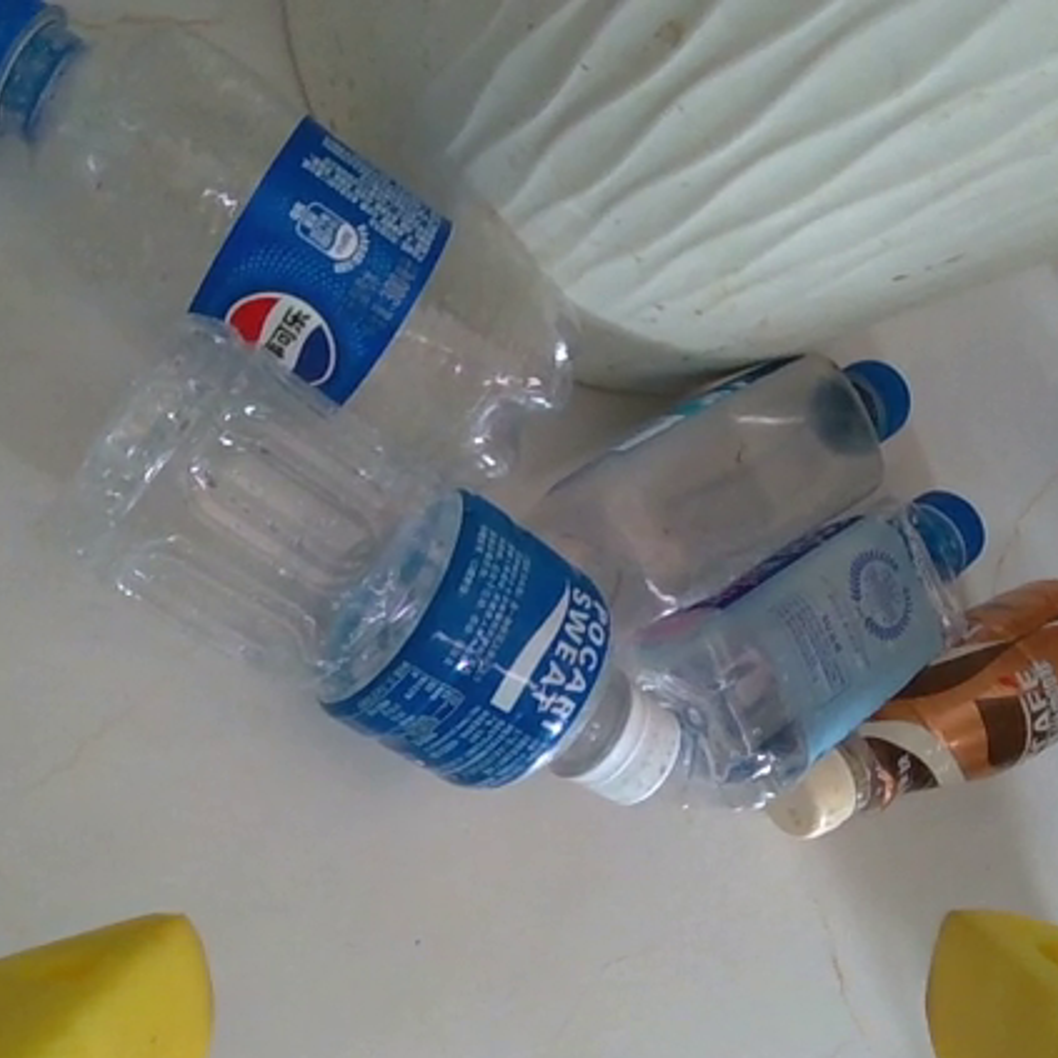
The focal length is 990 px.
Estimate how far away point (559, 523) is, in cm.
26.8
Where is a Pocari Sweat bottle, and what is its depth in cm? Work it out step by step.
Pixel: (448, 639)
Edges: (323, 702), (462, 492)
Size in the image = √((462 − 323)² + (702 − 492)²) = 252 px
True size ≈ 5.9 cm
Distance from the camera = focal length × true size / size in the image = 990 × 5.9 / 252 = 23.2 cm
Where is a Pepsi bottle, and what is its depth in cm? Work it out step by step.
Pixel: (316, 253)
Edges: (178, 314), (297, 112)
Size in the image = √((297 − 178)² + (314 − 112)²) = 234 px
True size ≈ 5.3 cm
Distance from the camera = focal length × true size / size in the image = 990 × 5.3 / 234 = 22.4 cm
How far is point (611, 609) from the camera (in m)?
0.257
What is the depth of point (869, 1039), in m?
0.355
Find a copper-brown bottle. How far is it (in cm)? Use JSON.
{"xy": [1001, 689], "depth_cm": 34.0}
